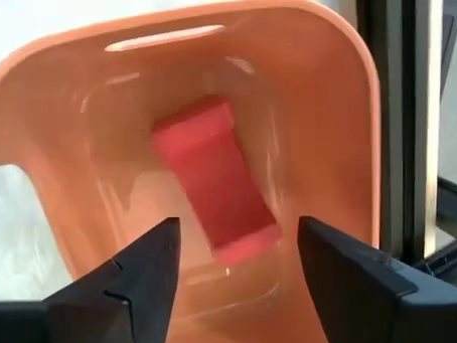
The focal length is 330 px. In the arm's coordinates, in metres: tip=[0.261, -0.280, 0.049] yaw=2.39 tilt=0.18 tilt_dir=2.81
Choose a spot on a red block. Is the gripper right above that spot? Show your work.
Red block: at (217, 181)
Spot straight below the gripper: (224, 194)
Offset right in the image ≈ -0.003 m
Offset up in the image ≈ 0.006 m
Image right, in the arm's axes = (cos(yaw), sin(yaw)) = (cos(2.39), sin(2.39)) = (-0.731, 0.683)
Image up, in the arm's axes = (-sin(yaw), cos(yaw)) = (-0.683, -0.731)
Move = offset right · image right + offset up · image up = -0.003 · (-0.731, 0.683) + 0.006 · (-0.683, -0.731) = (-0.002, -0.006) m
Goal = tip + move = (0.261, -0.280) + (-0.002, -0.006) = (0.259, -0.286) m
Distance to move = √((-0.002)² + (-0.006)²) = 0.006 m
Lined up (within 0.02 m)? 0.006 < 0.02, so yes
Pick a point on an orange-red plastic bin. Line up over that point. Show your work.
Orange-red plastic bin: at (338, 131)
Spot straight below the gripper: (224, 194)
Offset right in the image ≈ 0.037 m
Offset up in the image ≈ 0.032 m
Image right, in the arm's axes = (cos(yaw), sin(yaw)) = (cos(2.39), sin(2.39)) = (-0.731, 0.683)
Image up, in the arm's axes = (-sin(yaw), cos(yaw)) = (-0.683, -0.731)
Move = offset right · image right + offset up · image up = 0.037 · (-0.731, 0.683) + 0.032 · (-0.683, -0.731) = (-0.049, 0.002) m
Goal = tip + move = (0.261, -0.280) + (-0.049, 0.002) = (0.212, -0.278) m
Distance to move = √((-0.049)² + 0.002²) = 0.049 m
Lined up before the move (within 0.02 m)? 0.049 ≥ 0.02, so no
